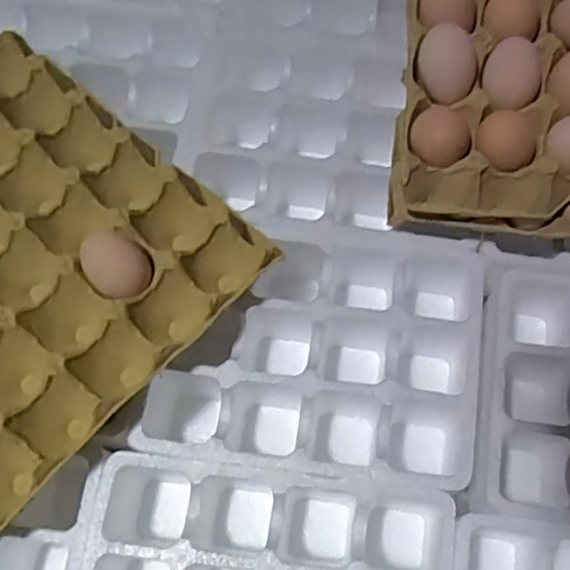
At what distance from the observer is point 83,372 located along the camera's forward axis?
428 millimetres

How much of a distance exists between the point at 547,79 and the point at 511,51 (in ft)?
0.11

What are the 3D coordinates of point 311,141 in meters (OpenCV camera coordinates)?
(0.026, -0.128, 0.589)

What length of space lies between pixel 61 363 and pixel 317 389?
6.74 inches

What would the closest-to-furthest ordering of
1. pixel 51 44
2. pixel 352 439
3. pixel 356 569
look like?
pixel 356 569, pixel 352 439, pixel 51 44

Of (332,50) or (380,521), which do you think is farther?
(332,50)

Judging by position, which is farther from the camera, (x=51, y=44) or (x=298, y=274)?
(x=51, y=44)

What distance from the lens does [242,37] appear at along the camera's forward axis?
58.6 centimetres

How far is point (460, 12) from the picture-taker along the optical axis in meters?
0.46

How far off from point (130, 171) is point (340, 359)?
221 mm

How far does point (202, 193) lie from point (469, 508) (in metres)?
0.30

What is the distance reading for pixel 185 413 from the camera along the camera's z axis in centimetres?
49.9

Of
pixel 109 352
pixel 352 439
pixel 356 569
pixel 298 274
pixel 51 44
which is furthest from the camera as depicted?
pixel 51 44

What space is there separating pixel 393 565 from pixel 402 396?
13.1cm

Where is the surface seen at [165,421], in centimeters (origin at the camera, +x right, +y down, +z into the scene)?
(-9.3, 11.0, 49.3)

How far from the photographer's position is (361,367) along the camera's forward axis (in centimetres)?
51.5

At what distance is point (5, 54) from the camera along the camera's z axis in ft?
1.81

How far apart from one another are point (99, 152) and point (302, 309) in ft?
0.68

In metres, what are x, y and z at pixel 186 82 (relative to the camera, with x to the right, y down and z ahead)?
(-0.083, -0.173, 0.579)

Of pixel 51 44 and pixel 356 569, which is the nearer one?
pixel 356 569

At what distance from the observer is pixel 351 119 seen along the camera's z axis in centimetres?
54.3

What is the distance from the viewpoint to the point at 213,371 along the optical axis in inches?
17.75

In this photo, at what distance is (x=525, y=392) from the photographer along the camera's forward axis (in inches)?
19.16
